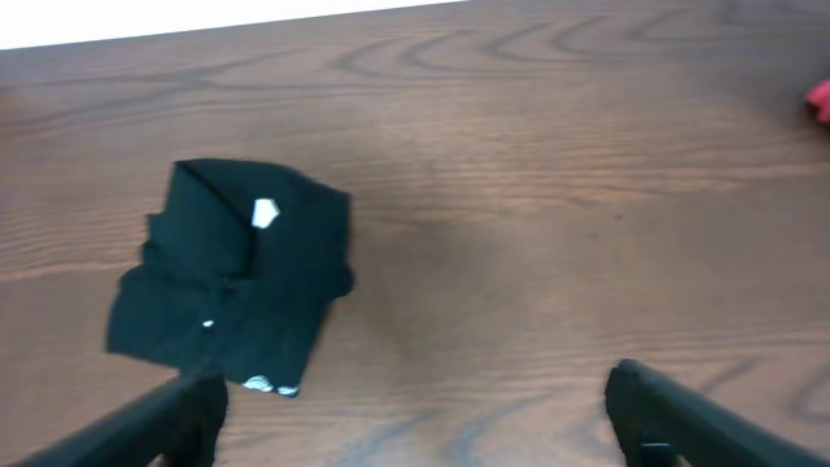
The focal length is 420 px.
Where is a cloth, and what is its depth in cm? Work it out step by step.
Position in the image: (237, 280)
Opposite edges: (144, 244), (338, 298)
Span in pixels = √((338 - 144)² + (298 - 244)²) = 201 px
Actual span ≈ 18.6 cm
Distance = focal length · actual span / span in pixels = 420 · 18.6 / 201 = 38.9 cm
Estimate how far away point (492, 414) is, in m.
0.371
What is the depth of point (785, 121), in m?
0.501
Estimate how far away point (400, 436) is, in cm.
36.5
